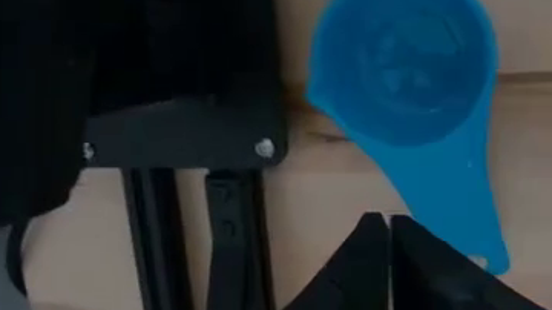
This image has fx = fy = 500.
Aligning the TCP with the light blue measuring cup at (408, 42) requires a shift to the right.
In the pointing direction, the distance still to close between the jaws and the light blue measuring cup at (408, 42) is 11 cm.
